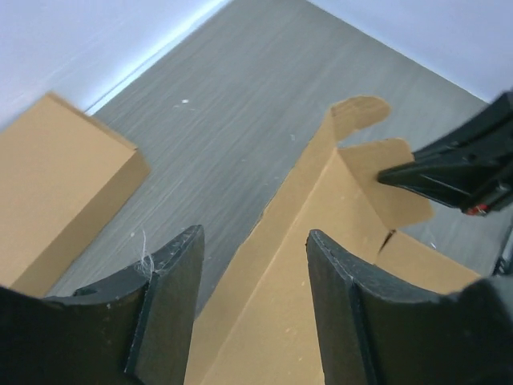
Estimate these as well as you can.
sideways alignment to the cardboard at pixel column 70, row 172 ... Left by 0.26 m
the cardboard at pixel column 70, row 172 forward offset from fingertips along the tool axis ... 0.22 m
